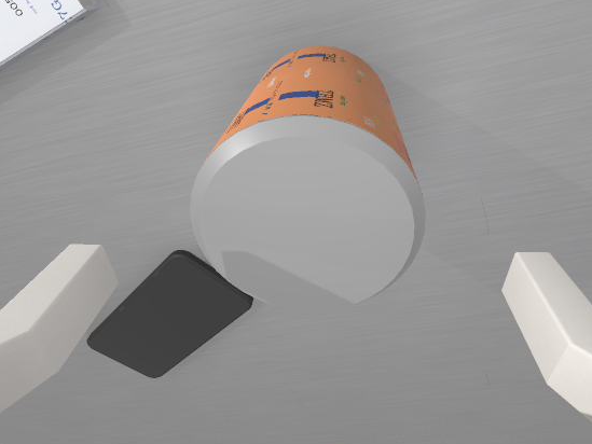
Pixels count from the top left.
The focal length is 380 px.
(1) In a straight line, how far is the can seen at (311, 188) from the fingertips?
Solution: 0.024 metres
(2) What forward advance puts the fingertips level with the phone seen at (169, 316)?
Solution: 0.121 metres
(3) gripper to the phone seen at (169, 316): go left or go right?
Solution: left
